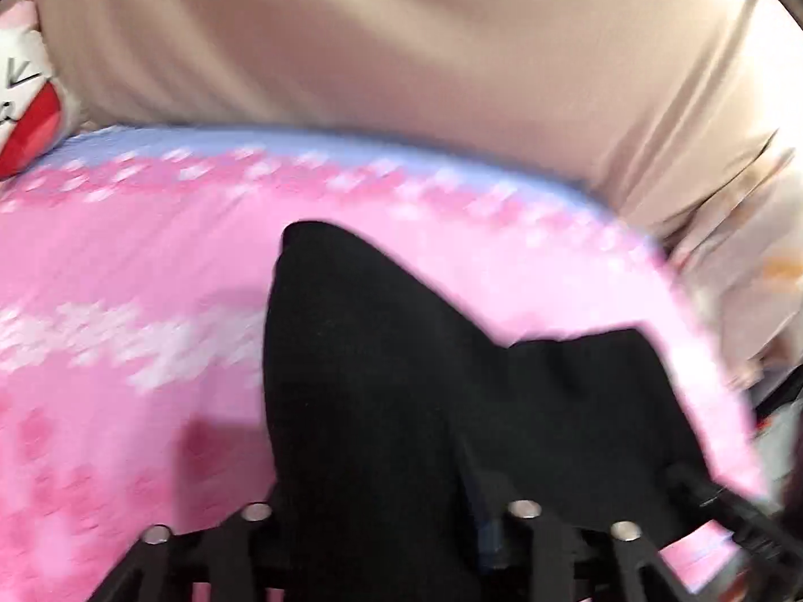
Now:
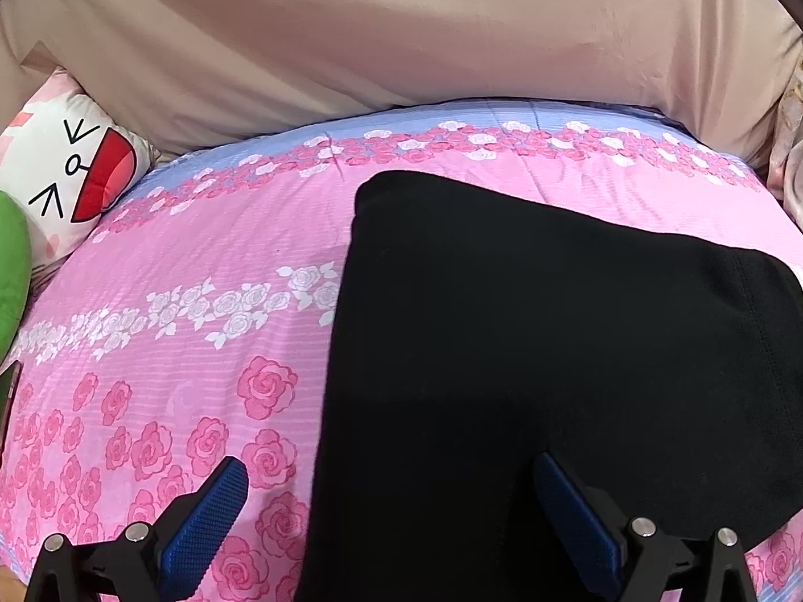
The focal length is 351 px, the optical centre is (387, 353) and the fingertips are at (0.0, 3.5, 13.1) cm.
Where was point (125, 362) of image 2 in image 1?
[38, 386]
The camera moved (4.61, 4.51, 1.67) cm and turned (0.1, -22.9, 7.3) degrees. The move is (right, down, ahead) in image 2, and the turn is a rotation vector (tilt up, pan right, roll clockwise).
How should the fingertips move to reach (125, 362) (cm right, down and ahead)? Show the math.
Same point in image 1: (38, 386)
Lens distortion: too large to triangulate
Depth by eye ≈ 22.6 cm
Right of the camera ≈ -21.3 cm
Down from the camera ≈ 0.7 cm
Offset = (right, down, depth) - fingertips = (-21.3, 0.7, 22.6) - (0.0, 3.5, 13.1) = (-21.3, -2.8, 9.5) cm
Between the fingers? no
